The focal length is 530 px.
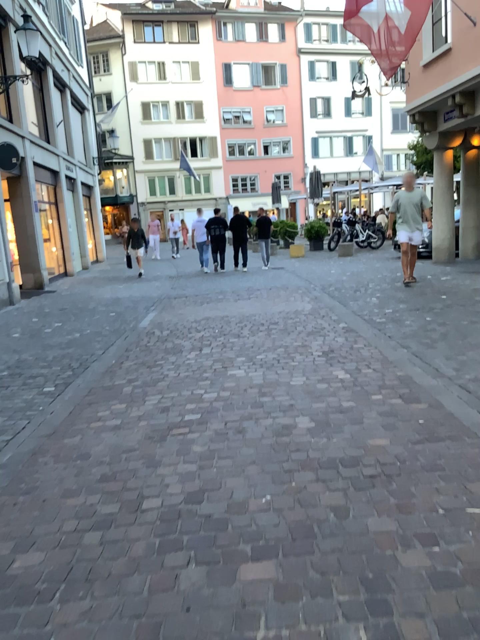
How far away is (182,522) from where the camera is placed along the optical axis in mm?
2252

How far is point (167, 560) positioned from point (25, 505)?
38.1 inches

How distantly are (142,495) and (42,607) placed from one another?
0.77 meters

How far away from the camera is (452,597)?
1.69m

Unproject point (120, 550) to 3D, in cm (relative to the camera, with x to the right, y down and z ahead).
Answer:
(-47, 93, 210)

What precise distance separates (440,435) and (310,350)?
2.06m

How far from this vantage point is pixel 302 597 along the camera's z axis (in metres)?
1.74

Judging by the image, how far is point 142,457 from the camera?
2959 millimetres

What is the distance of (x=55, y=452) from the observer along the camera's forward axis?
319 cm

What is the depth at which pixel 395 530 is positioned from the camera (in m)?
2.06

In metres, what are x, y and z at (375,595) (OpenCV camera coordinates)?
(0.44, 0.91, 1.72)

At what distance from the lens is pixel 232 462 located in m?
2.78

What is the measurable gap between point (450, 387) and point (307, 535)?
2.11 metres

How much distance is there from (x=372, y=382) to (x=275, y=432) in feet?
3.69

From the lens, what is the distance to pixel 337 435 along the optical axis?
301 cm

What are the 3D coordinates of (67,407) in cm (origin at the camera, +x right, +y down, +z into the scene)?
(-128, 71, 399)

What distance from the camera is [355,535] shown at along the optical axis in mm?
2053
